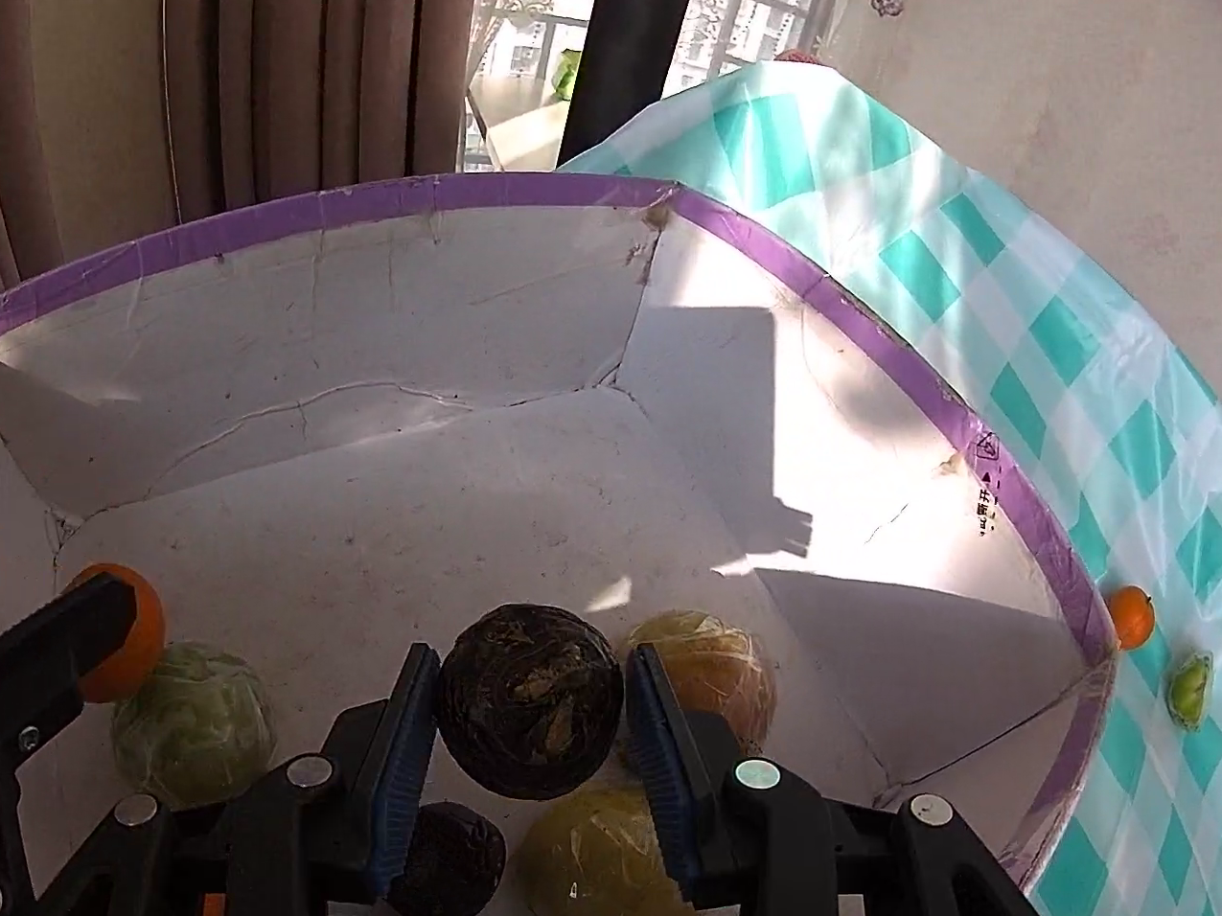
Edge to edge, how wide is the dark brown round fruit @ (532, 711)? Use centimetres. -> I'd say 3.5 cm.
How far does the yellow fruit @ (604, 879) lie from the point of view of this shot? Use centimetres. -> 14.0 cm.
For the netted orange-yellow fruit @ (719, 677) and the dark brown round fruit @ (532, 711), whose distance to the camera is larger? -> The netted orange-yellow fruit lies farther out.
